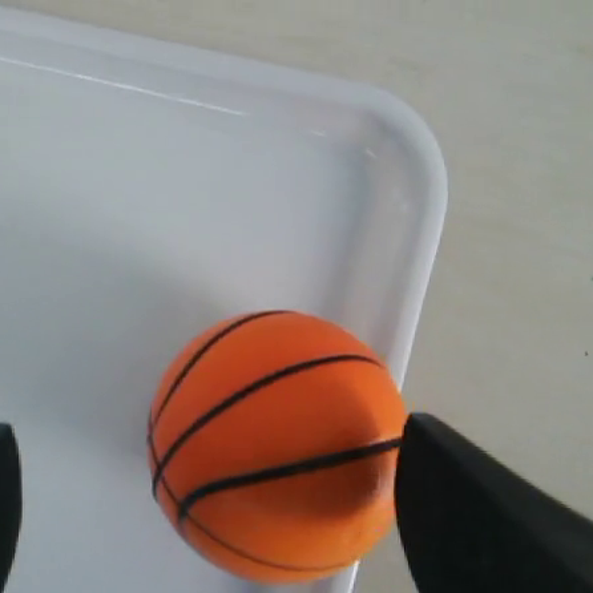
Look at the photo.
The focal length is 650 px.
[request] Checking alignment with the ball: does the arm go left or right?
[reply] right
